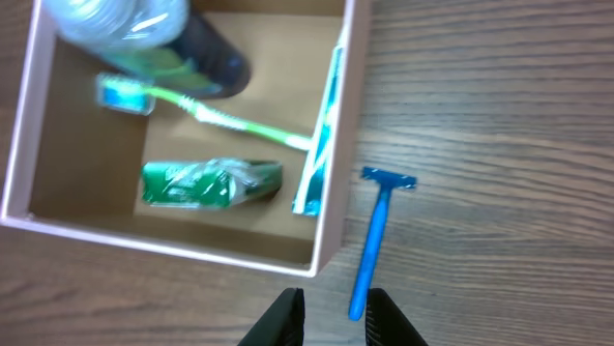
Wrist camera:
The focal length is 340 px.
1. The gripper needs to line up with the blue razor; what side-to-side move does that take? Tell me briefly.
48 millimetres right, more or less.
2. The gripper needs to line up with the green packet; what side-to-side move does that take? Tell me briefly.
64 millimetres left, more or less.
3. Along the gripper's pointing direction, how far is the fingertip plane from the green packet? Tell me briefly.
Roughly 104 millimetres ahead of the tips.
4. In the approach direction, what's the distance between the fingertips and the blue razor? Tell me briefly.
167 millimetres.
